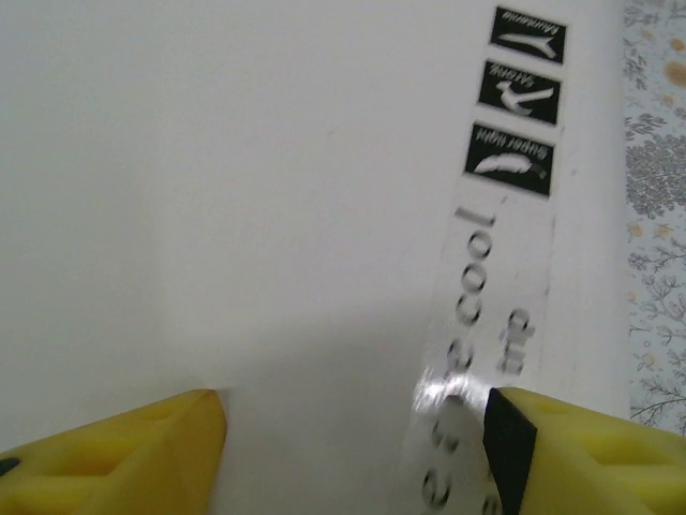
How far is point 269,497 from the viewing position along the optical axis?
9.7cm

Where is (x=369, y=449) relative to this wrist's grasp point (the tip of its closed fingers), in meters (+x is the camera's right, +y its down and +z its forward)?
(0.004, 0.015, 0.013)

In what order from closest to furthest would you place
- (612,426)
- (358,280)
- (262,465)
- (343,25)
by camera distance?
(612,426), (262,465), (358,280), (343,25)

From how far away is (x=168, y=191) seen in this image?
127 mm

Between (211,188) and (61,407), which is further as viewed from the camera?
(211,188)

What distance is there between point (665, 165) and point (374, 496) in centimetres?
48.7

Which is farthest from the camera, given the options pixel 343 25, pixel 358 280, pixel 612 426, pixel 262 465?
pixel 343 25

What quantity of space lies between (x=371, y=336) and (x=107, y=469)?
0.228 ft

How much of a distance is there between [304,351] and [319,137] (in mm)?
73

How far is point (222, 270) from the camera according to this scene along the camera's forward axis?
11.9 cm

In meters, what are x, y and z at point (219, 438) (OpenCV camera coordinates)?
(-0.029, 0.040, 0.093)

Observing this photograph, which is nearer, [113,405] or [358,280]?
[113,405]

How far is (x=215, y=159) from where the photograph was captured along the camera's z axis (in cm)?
13.3

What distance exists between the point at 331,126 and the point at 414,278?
0.199 ft

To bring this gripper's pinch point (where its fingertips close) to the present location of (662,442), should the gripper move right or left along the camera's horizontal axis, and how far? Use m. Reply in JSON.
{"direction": "right", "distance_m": 0.049}

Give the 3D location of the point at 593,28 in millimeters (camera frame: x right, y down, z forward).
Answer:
(93, -87, 156)

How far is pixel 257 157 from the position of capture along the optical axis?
136mm

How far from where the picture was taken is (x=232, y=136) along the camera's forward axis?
138 millimetres

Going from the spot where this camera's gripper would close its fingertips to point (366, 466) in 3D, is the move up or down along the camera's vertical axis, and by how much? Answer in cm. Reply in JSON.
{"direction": "down", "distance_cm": 1.8}

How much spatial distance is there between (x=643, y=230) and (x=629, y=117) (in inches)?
5.65

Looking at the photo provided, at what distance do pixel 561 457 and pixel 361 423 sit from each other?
56 mm

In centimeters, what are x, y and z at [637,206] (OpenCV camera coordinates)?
(28.4, -5.1, 40.5)

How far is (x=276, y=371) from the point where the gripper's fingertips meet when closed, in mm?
26

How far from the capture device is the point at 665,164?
43.2 centimetres

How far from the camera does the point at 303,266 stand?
4.88 inches

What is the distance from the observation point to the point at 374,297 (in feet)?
0.410

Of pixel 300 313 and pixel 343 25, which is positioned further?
pixel 343 25
